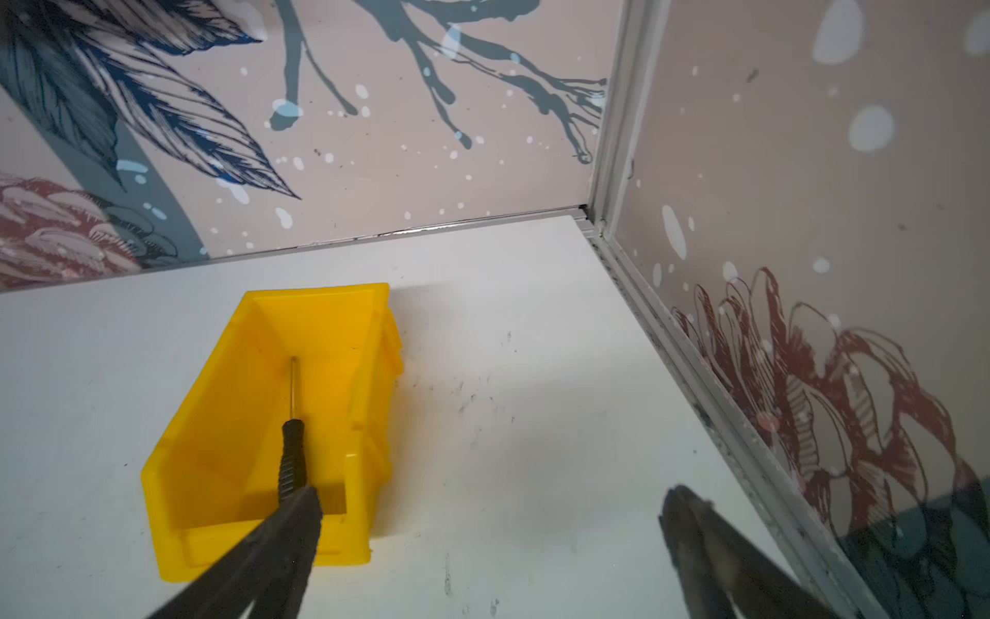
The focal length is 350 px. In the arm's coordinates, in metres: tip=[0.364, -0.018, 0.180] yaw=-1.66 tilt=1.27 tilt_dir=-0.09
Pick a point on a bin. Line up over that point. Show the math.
Bin: at (214, 408)
Where the gripper would land: (491, 607)
Offset right in the image ≈ -0.186 m
Offset up in the image ≈ 0.092 m
Image right, in the arm's axes = (cos(yaw), sin(yaw)) = (cos(-1.66), sin(-1.66)) = (-0.089, -0.996)
Image up, in the arm's axes = (-sin(yaw), cos(yaw)) = (0.996, -0.089)
Move = offset right × image right + offset up × image up = -0.186 × (-0.089, -0.996) + 0.092 × (0.996, -0.089) = (0.108, 0.177) m
New position = tip + move = (0.364, -0.018) + (0.108, 0.177) = (0.472, 0.159) m
Distance to move = √(0.108² + 0.177²) = 0.207 m
Lined up before the move (within 0.02 m)? 0.207 ≥ 0.02, so no
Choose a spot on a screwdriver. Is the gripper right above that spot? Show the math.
Screwdriver: at (292, 445)
Where the gripper would land: (491, 607)
Offset right in the image ≈ -0.153 m
Offset up in the image ≈ 0.090 m
Image right, in the arm's axes = (cos(yaw), sin(yaw)) = (cos(-1.66), sin(-1.66)) = (-0.089, -0.996)
Image up, in the arm's axes = (-sin(yaw), cos(yaw)) = (0.996, -0.089)
Move = offset right × image right + offset up × image up = -0.153 × (-0.089, -0.996) + 0.090 × (0.996, -0.089) = (0.103, 0.144) m
New position = tip + move = (0.364, -0.018) + (0.103, 0.144) = (0.467, 0.126) m
Distance to move = √(0.103² + 0.144²) = 0.177 m
Lined up (within 0.02 m)? 0.177 ≥ 0.02, so no
